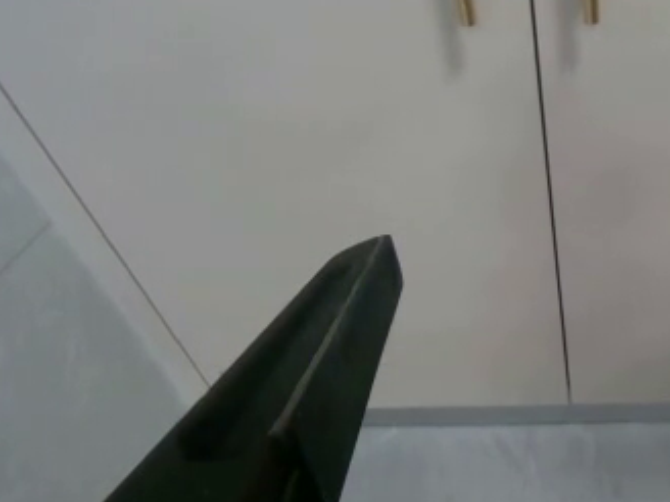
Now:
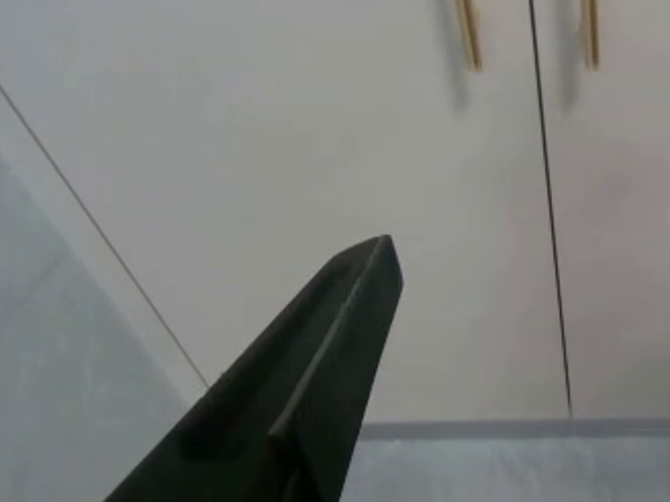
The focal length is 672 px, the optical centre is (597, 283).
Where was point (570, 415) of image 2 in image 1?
[569, 401]
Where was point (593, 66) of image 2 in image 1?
[592, 23]
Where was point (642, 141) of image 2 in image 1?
[643, 111]
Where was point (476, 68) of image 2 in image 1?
[471, 30]
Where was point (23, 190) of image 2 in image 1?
[0, 163]
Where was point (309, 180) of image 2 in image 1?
[298, 152]
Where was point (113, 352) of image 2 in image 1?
[97, 333]
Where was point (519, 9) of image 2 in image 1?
out of view
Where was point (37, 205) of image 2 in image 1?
[15, 179]
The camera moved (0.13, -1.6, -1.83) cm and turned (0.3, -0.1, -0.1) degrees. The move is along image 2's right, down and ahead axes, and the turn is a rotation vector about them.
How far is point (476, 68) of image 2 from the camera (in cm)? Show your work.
In image 1: (471, 30)
Lens distortion: small
With the camera's turn undone = (471, 30) rotated by (-0.3, 0.1, 0.1) degrees = (473, 34)
Parallax in y = 34 − 68 = -34 px
Pixels from centre = 34 − 283 = -249 px
Depth = (focal length × move down − pixels from centre × move ahead) / parallax = (672 × (-1.6) − (-249) × (-1.83)) / (-34) = (-1075.2 − 455.67) / (-34) = -1530.87 / (-34) = 45.0 cm
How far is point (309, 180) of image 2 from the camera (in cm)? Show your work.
In image 1: (298, 152)
Lens distortion: small
With the camera's turn undone = (298, 152) rotated by (-0.3, 0.1, 0.1) degrees = (300, 155)
Parallax in y = 155 − 180 = -25 px
Pixels from centre = 155 − 283 = -128 px
Depth = (focal length × move down − pixels from centre × move ahead) / parallax = (672 × (-1.6) − (-128) × (-1.83)) / (-25) = (-1075.2 − 234.24) / (-25) = -1309.44 / (-25) = 52.4 cm
